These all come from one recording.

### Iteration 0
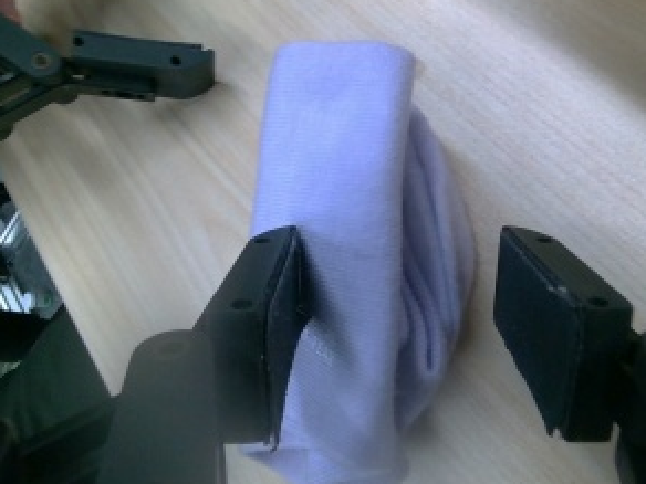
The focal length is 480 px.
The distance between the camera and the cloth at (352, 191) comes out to 100 millimeters.
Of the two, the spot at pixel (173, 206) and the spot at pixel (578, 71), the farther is the spot at pixel (173, 206).

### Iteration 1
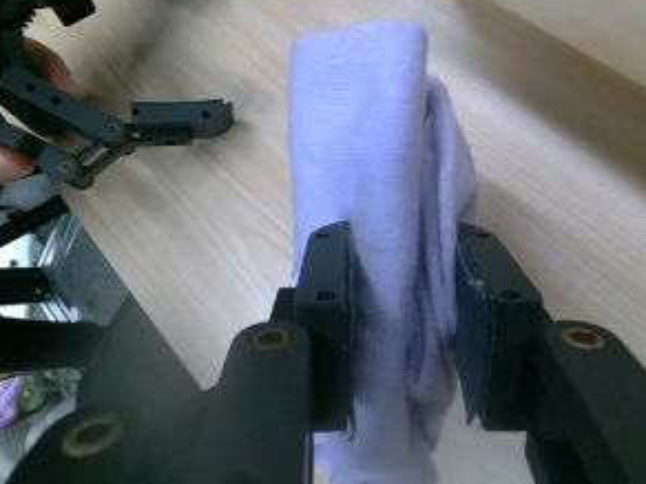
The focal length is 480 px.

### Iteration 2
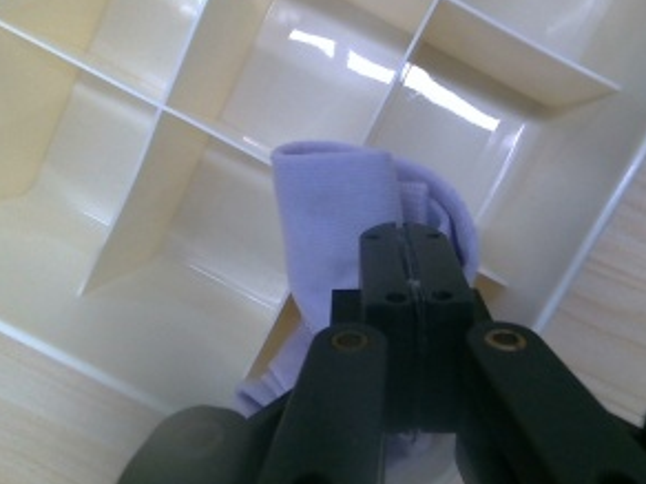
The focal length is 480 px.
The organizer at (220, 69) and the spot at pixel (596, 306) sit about 168 millimeters from each other.
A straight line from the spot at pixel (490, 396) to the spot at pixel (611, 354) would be 158 millimeters long.
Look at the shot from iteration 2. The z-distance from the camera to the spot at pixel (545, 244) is 128 millimeters.
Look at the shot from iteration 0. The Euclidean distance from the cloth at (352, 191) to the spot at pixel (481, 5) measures 67 millimeters.

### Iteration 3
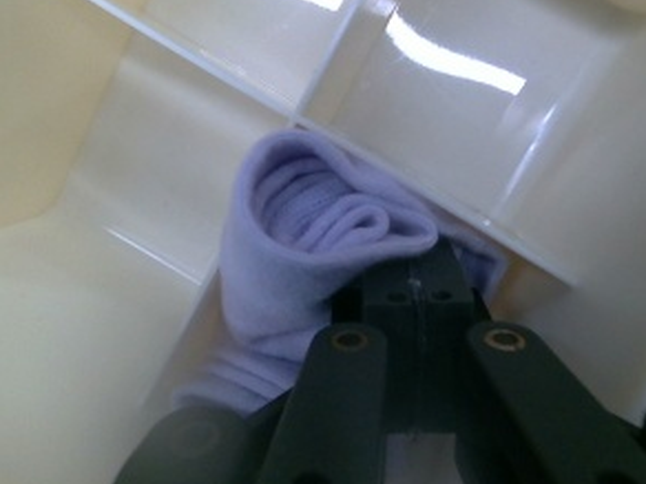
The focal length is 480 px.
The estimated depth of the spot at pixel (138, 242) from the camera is 141 millimeters.
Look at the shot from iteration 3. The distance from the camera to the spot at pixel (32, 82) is 104 millimeters.
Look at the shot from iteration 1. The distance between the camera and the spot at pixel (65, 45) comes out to 297 millimeters.
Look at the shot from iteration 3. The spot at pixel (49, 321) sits 105 millimeters from the camera.
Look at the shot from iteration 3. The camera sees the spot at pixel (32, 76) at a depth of 103 millimeters.
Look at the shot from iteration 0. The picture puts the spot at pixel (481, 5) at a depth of 123 millimeters.
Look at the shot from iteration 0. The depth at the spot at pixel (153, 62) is 148 millimeters.
